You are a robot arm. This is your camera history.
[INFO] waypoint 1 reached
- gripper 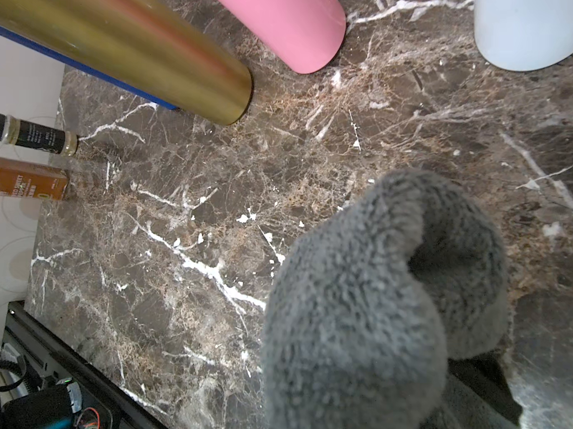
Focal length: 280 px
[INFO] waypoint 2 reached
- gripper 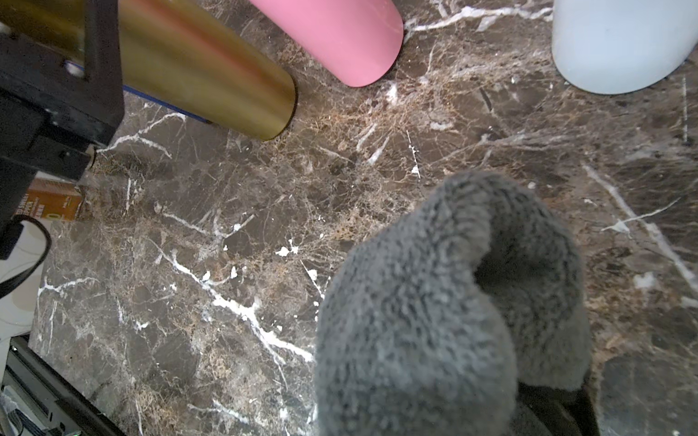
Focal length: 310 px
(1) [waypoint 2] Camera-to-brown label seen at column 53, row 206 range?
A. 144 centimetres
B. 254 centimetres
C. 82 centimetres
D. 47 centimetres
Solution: D
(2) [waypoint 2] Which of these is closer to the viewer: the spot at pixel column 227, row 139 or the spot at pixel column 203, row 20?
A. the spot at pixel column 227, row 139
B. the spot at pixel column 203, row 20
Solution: B
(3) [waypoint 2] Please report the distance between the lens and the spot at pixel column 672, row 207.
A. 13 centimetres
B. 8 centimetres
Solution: A
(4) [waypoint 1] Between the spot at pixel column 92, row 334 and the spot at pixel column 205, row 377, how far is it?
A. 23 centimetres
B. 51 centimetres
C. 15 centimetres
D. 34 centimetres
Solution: A
